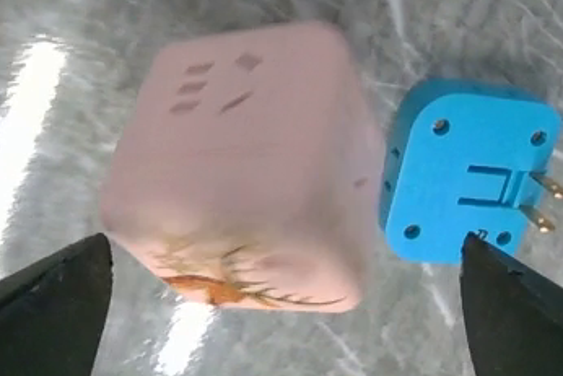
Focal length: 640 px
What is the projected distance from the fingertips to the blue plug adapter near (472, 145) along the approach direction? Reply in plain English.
6.4 centimetres along the approach axis.

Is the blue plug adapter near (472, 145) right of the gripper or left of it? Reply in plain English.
Should be right.

